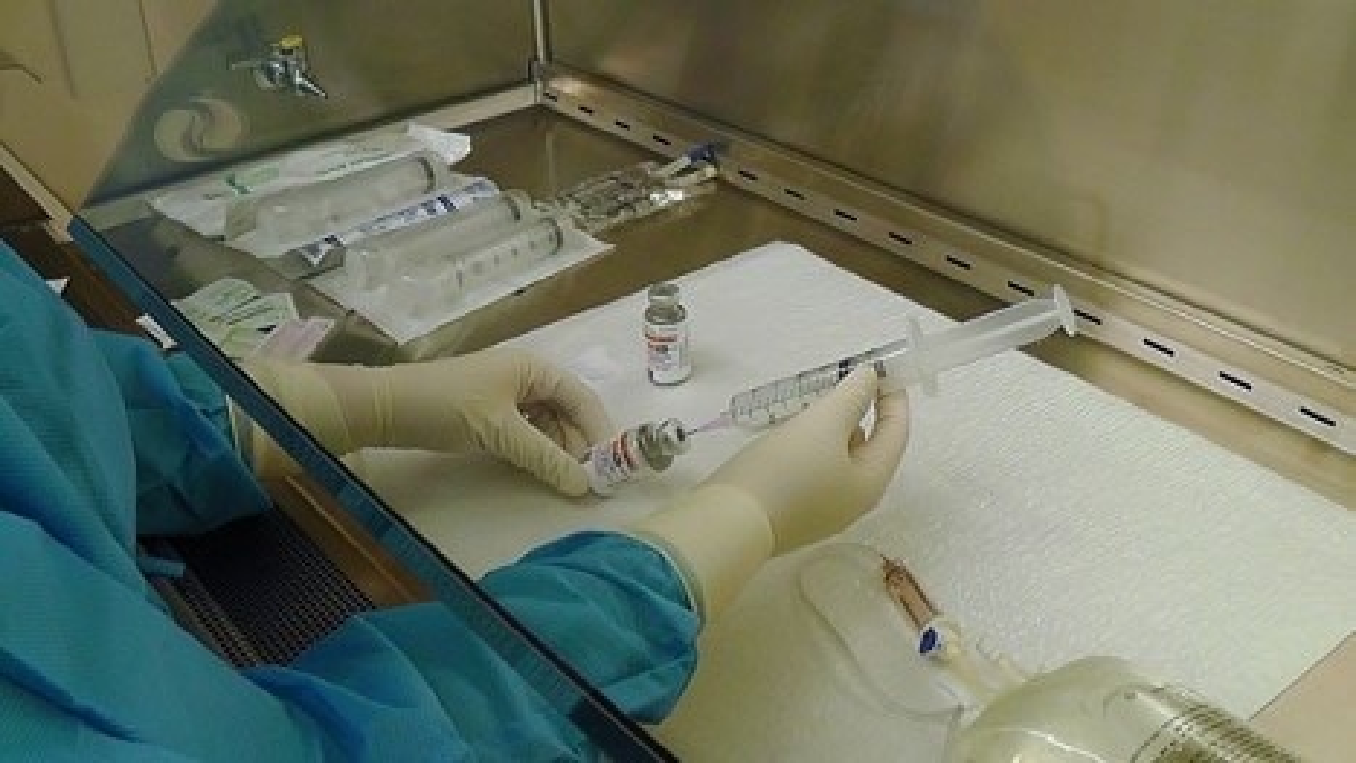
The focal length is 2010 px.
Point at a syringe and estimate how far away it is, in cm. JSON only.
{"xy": [904, 358], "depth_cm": 102.0}
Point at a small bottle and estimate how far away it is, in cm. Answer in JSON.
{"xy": [634, 454], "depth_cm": 100.7}
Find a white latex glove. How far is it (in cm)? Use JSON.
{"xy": [442, 410], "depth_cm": 104.5}
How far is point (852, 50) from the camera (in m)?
1.244
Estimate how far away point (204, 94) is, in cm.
136.7
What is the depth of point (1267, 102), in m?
1.020
